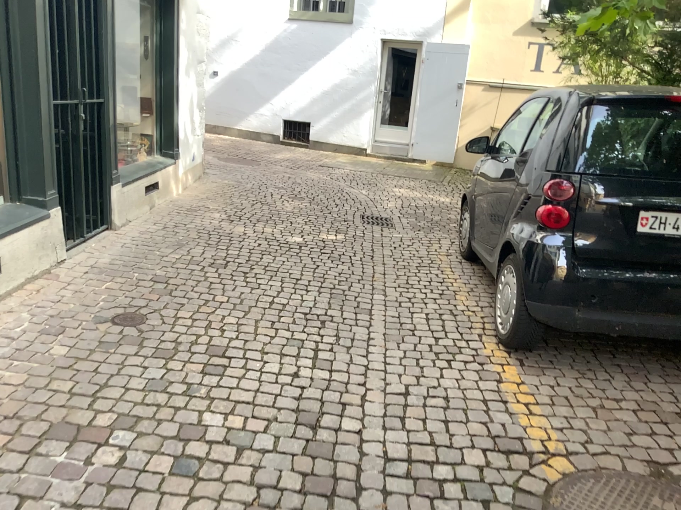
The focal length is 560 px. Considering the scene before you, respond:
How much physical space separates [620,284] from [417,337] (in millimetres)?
1154

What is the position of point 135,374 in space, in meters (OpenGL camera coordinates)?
(-0.93, -0.56, -2.63)

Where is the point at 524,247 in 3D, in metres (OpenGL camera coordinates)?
(1.06, 0.05, -3.16)

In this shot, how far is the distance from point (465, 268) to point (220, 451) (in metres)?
3.16

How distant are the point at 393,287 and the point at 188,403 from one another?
219 cm

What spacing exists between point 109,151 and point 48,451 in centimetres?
320

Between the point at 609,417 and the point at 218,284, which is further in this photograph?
the point at 218,284

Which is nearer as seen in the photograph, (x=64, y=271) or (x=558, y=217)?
(x=558, y=217)

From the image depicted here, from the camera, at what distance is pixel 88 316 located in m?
3.16

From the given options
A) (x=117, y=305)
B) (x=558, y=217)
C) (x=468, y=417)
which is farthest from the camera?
(x=117, y=305)

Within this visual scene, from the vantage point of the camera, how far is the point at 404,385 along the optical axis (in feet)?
9.36

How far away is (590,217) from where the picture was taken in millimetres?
2910

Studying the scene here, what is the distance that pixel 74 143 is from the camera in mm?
4102

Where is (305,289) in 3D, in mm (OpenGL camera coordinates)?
(-209, -247, -4059)

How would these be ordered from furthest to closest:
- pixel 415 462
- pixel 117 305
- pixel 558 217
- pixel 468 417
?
pixel 117 305 > pixel 558 217 > pixel 468 417 > pixel 415 462

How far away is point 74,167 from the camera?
13.6 ft

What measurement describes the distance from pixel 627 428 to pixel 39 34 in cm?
390

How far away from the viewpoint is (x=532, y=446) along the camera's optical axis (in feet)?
7.88

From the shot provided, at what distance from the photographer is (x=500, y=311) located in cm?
341

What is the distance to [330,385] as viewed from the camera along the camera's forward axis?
2785mm

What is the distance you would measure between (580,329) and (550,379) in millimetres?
308

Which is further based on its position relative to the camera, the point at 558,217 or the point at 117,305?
the point at 117,305

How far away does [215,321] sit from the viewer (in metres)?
3.33
